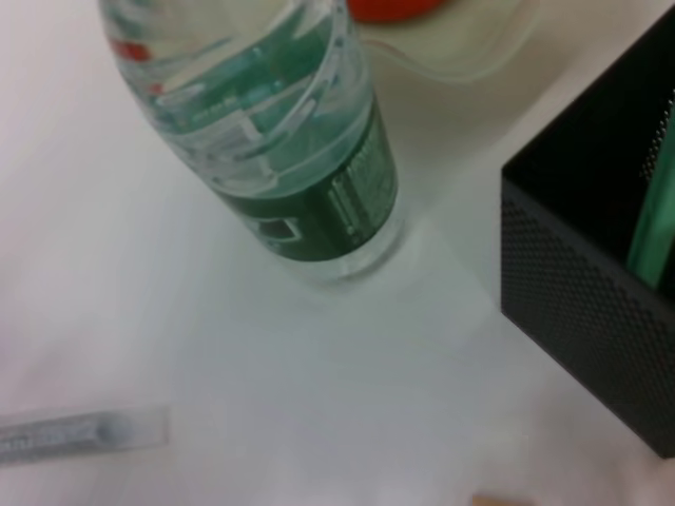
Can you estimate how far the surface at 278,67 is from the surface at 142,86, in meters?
roughly 0.032m
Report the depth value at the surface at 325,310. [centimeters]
The surface at 325,310 sits about 24.8cm away.
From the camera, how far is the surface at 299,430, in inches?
Its depth is about 9.2in.
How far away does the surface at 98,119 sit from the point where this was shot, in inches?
Depth: 12.0in.
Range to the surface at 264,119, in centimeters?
The depth is 14.9cm.
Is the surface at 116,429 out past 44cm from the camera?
No
